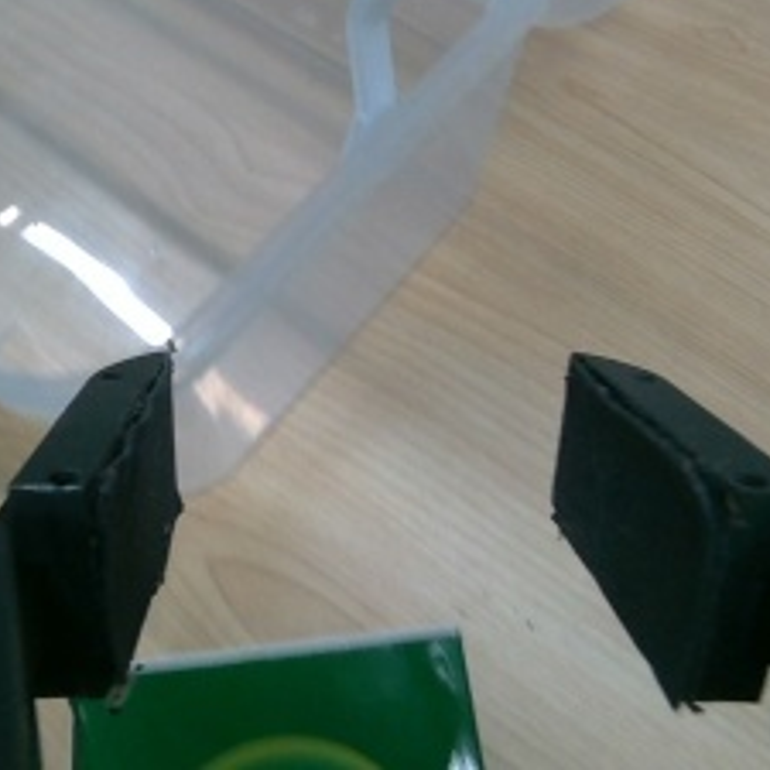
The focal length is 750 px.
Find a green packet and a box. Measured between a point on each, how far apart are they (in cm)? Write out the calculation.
Green packet: pixel (343, 703), depth ≈ 13.5 cm
Box: pixel (124, 148), depth ≈ 28.2 cm
Gap across the image ≈ 16.1 cm
Depth gap = 28.2 - 13.5 = 14.7 cm
Distance = √(gap across the image² + depth gap²) = √(16.1² + 14.7²) = 21.8 cm
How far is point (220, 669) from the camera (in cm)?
13.7
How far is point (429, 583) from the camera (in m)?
0.216
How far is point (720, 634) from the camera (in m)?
0.071
